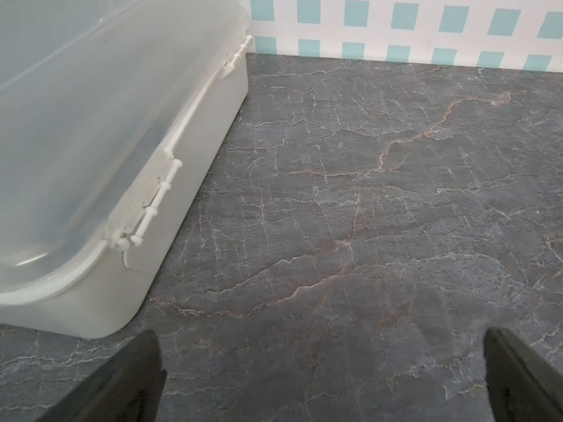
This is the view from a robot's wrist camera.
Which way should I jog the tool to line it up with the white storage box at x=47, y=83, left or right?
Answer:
Left.
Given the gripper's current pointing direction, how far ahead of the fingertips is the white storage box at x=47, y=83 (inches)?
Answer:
2.6 inches.
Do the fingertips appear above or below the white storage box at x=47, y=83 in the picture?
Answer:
Below.
